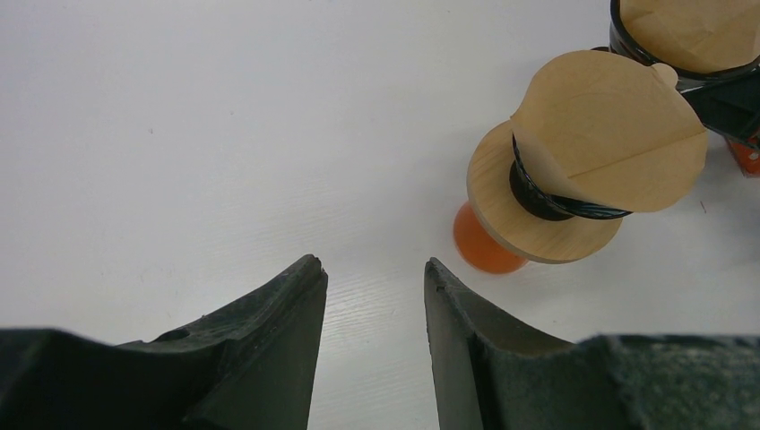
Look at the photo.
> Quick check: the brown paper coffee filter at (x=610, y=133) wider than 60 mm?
yes
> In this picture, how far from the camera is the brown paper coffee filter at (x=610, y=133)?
0.216 m, roughly.
